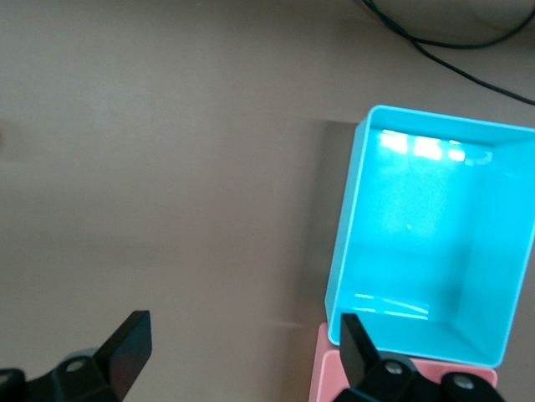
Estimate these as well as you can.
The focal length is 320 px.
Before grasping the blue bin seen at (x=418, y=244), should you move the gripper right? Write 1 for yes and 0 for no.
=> 1
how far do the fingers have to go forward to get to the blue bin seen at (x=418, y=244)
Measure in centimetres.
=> 35.6 centimeters
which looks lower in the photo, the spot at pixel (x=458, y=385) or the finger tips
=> the spot at pixel (x=458, y=385)
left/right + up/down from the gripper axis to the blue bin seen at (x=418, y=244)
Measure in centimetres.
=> 25.7 centimeters to the right, then 5.0 centimeters down
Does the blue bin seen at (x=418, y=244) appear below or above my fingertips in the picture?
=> above
